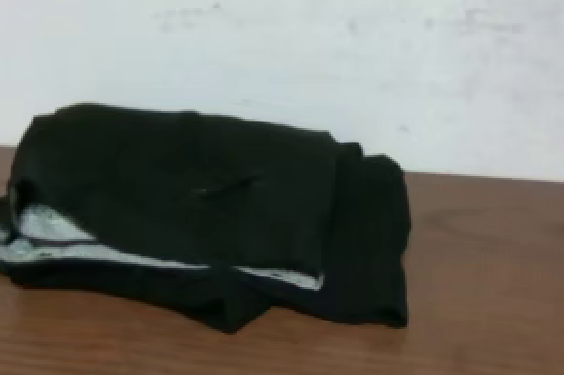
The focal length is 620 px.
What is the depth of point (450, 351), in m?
0.382
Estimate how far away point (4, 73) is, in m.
0.590
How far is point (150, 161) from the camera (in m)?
0.489
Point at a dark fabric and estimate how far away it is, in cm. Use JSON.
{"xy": [199, 190], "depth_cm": 47.9}
